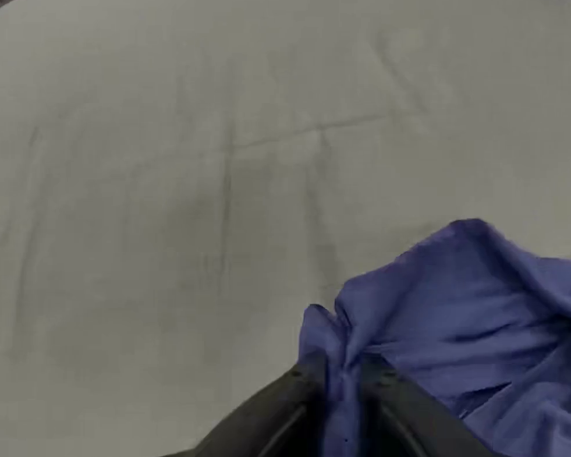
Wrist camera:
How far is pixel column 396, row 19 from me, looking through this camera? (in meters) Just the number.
0.319

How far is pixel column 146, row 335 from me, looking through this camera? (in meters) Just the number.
0.179

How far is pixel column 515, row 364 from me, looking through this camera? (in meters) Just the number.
0.142

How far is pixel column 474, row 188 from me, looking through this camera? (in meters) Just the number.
0.206

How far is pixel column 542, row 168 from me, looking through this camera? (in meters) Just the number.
0.209

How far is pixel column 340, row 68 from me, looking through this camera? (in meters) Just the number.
0.273

